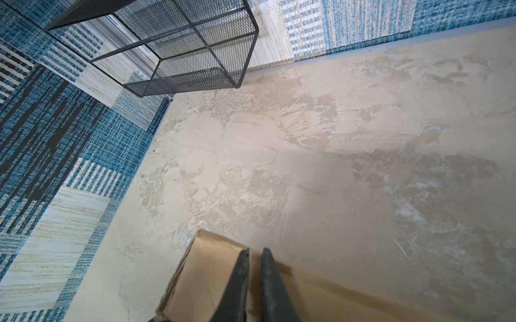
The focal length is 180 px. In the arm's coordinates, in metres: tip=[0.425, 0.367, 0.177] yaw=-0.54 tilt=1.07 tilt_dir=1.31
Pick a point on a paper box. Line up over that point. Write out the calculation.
Paper box: at (212, 267)
Where the gripper would land: (258, 262)
Offset right in the image ≈ -0.031 m
Offset up in the image ≈ -0.001 m
Image right, in the arm's axes = (cos(yaw), sin(yaw)) = (cos(-0.54), sin(-0.54)) = (0.858, -0.514)
Image up, in the arm's axes = (-sin(yaw), cos(yaw)) = (0.514, 0.858)
Move = offset right * image right + offset up * image up = -0.031 * (0.858, -0.514) + (-0.001) * (0.514, 0.858) = (-0.027, 0.015) m
Target = tip + move = (0.425, 0.367) + (-0.027, 0.015) = (0.398, 0.382) m
Length of the move = sqrt((-0.027)^2 + 0.015^2) = 0.031 m
Lined up already (within 0.02 m)? 0.031 >= 0.02, so no
